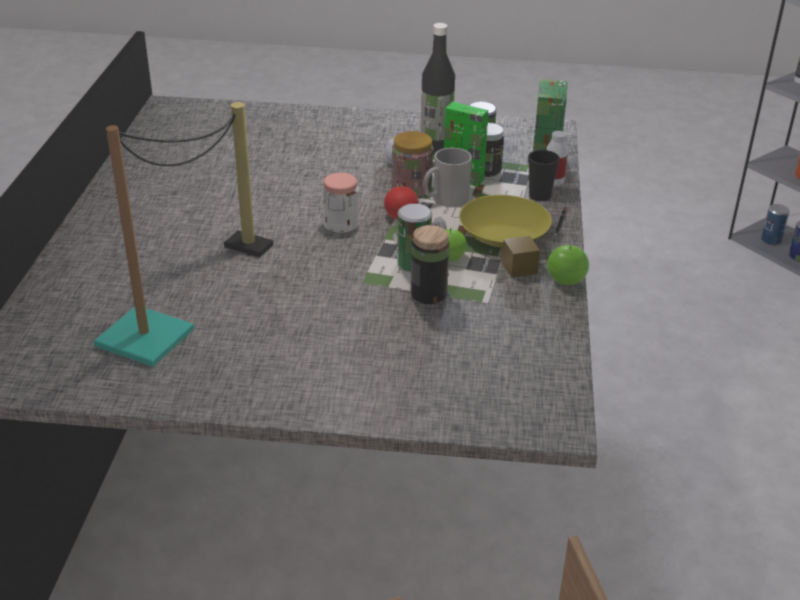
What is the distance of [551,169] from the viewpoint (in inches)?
89.69

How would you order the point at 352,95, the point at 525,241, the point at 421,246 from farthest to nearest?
the point at 352,95 > the point at 525,241 > the point at 421,246

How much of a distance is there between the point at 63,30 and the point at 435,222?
3.37 m

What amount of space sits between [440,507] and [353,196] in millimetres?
819

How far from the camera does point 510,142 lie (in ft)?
8.39

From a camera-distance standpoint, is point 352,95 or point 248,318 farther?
point 352,95

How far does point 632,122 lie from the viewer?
4.24 meters

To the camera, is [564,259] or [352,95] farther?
[352,95]

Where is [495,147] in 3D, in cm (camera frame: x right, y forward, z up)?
(21.2, 236.7, 33.8)

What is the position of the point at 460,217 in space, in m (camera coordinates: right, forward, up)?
(0.124, 2.188, 0.169)

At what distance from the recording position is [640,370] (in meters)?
2.97

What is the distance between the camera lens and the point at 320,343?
1.91 m

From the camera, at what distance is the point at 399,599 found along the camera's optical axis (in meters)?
1.48

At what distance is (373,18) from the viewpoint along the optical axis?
4716 mm

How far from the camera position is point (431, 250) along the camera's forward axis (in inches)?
76.24

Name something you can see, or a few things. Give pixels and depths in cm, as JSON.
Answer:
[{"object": "bottle", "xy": [437, 89], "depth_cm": 239.7}, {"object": "box", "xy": [468, 135], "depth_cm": 231.6}]

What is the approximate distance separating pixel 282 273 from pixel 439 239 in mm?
342

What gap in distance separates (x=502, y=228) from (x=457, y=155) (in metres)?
0.20
